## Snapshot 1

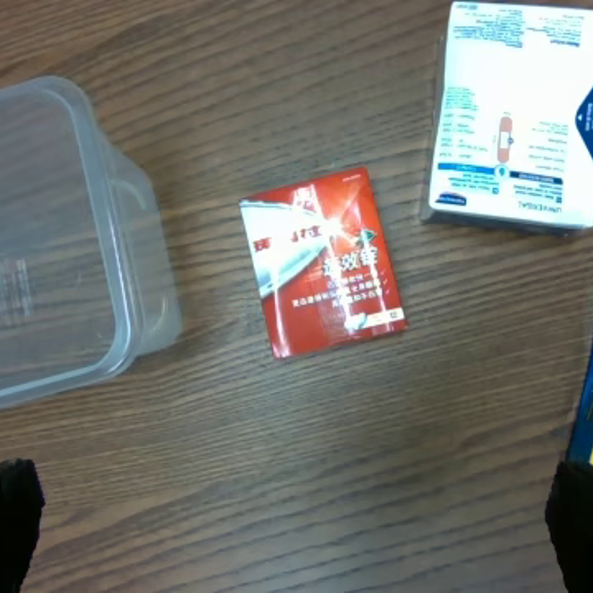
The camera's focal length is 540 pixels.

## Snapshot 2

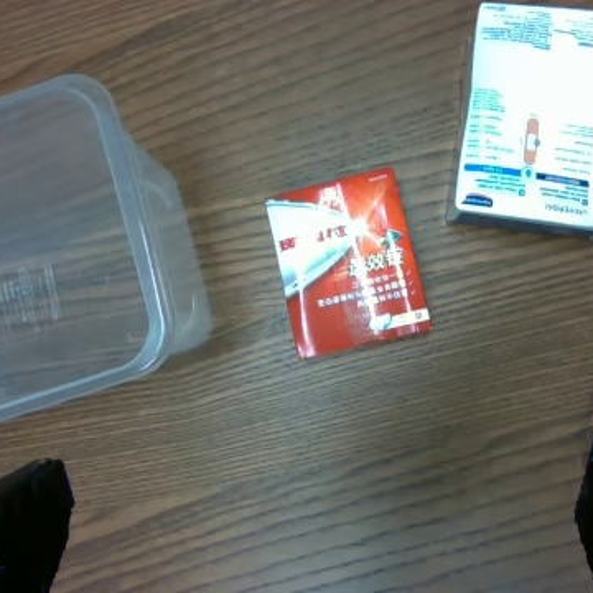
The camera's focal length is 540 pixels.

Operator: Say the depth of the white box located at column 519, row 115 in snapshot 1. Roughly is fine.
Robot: The white box located at column 519, row 115 in snapshot 1 sits about 262 millimeters away.
